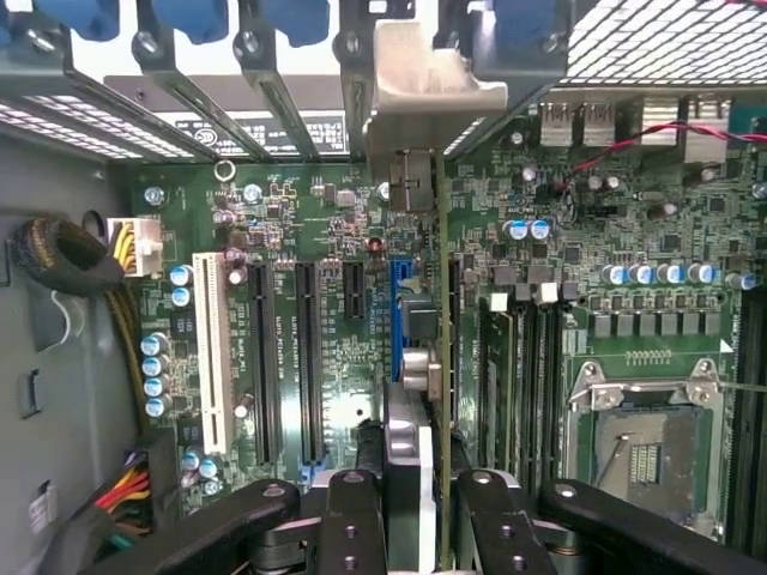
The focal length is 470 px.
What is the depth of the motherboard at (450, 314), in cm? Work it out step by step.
Physical size ≈ 27.4 cm
Endpoints: (141, 301), (738, 328)
Apparent size = sqrt((738 - 141)^2 + (328 - 301)^2) = 598 px
Distance from the camera = focal length * physical size / apparent size = 470 * 27.4 / 598 = 21.5 cm
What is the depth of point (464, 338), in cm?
21.3
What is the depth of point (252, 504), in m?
0.092
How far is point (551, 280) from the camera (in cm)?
21.3
